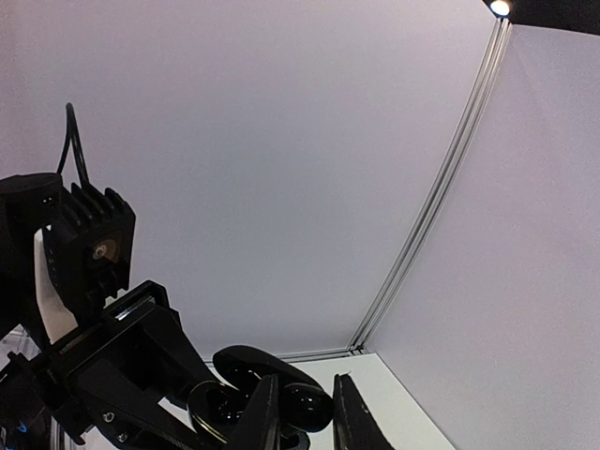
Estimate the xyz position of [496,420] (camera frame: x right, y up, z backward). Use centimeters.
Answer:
(40.1, -40.3, -48.6)

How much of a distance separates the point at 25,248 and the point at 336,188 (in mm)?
513

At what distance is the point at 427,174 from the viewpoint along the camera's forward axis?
0.684 m

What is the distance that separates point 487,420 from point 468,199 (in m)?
0.489

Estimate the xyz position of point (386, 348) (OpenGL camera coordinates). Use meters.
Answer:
(0.225, -0.326, -0.780)

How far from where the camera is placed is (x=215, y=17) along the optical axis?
37.1 centimetres

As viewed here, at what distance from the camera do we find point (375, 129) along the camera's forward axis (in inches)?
22.54

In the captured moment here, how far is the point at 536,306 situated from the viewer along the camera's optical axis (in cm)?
48.2

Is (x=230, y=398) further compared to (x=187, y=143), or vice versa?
(x=187, y=143)

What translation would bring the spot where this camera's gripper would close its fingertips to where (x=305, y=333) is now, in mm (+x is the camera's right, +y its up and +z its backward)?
(8, -213, -658)

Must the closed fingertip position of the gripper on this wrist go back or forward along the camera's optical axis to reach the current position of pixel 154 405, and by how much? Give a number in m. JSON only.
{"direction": "forward", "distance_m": 0.017}

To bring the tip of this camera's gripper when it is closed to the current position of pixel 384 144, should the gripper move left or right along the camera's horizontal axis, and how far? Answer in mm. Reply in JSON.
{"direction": "right", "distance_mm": 161}

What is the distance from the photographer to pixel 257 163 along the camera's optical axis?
50.7 cm

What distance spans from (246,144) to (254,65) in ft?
0.410

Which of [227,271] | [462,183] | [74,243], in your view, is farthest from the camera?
[462,183]

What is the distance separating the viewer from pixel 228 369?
0.398 feet

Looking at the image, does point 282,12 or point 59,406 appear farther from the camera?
point 282,12

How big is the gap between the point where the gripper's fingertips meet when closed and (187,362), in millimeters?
72

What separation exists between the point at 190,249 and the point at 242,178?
15.1 cm

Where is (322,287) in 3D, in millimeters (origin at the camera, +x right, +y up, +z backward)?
(48, -140, -701)

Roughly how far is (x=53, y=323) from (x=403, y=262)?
744 millimetres

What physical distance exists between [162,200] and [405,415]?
0.666 meters

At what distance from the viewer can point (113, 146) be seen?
394mm

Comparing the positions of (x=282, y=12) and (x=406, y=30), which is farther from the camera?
(x=406, y=30)

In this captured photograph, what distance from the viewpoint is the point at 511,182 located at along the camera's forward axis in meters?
0.563

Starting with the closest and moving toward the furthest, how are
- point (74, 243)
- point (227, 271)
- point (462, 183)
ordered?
point (74, 243), point (227, 271), point (462, 183)

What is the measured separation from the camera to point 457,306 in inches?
24.87
